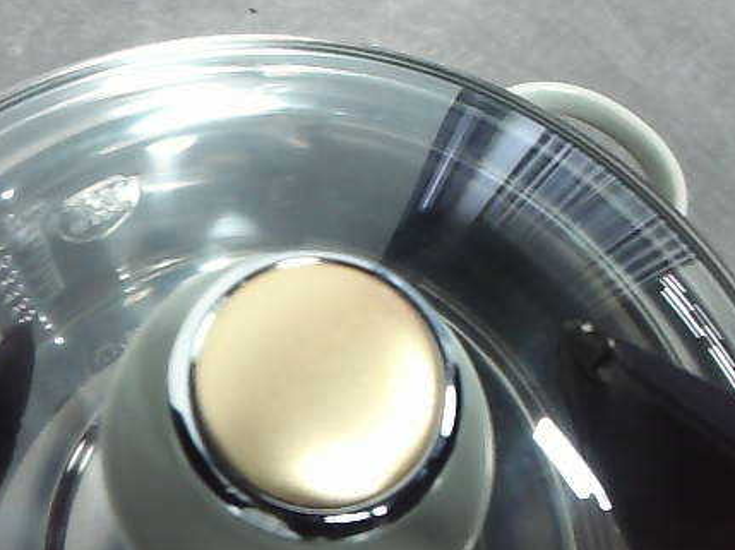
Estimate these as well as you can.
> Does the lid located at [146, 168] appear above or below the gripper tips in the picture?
above
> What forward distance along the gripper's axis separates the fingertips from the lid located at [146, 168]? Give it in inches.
3.8
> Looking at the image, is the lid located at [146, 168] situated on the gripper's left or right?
left
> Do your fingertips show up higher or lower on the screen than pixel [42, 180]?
lower
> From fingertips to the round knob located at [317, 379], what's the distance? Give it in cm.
0.8
